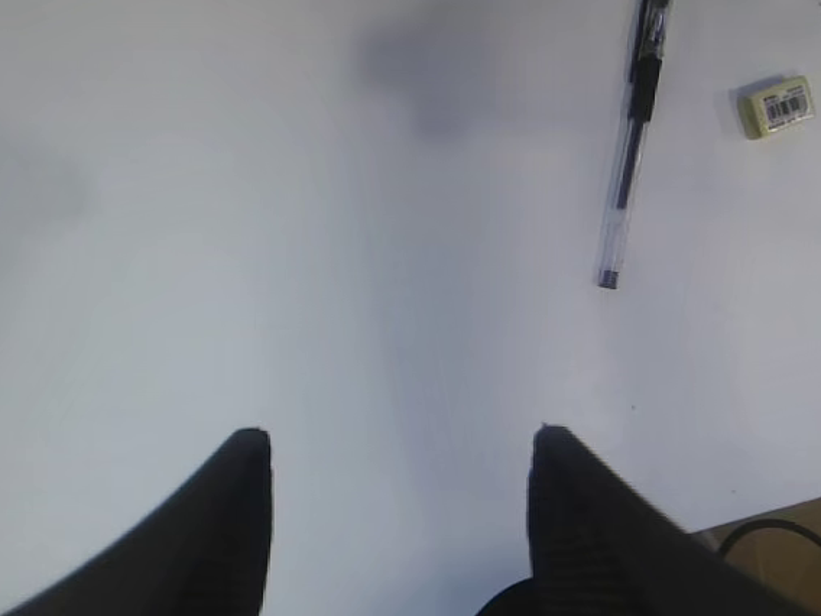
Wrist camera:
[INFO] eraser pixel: [775, 106]
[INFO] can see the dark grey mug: No
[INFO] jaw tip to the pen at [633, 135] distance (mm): 283
